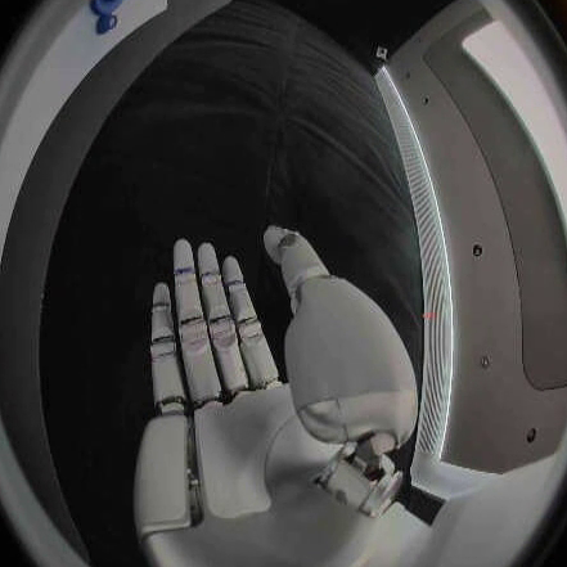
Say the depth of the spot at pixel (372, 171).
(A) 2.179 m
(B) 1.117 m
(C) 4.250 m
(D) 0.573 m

(B)

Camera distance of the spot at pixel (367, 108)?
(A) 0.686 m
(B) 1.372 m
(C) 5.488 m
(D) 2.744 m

(B)

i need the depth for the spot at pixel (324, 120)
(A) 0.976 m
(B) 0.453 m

(A)

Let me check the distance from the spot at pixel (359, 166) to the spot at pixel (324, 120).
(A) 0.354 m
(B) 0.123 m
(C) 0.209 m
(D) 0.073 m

(A)

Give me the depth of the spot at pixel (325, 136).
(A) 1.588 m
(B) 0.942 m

(B)

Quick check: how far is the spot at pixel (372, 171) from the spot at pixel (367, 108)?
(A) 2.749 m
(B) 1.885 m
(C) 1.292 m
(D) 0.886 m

(D)

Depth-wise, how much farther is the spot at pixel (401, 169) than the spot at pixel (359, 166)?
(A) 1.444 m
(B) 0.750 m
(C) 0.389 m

(C)

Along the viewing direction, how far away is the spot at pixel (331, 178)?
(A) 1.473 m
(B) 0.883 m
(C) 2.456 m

(B)

